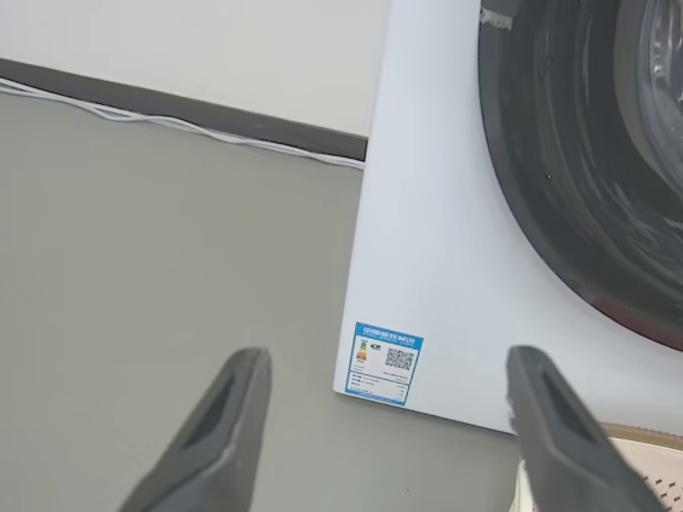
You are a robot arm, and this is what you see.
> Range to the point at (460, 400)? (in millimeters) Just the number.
597
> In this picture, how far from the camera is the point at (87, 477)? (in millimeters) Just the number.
574
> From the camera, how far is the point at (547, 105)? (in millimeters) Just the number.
380
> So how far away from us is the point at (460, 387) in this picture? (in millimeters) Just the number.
588
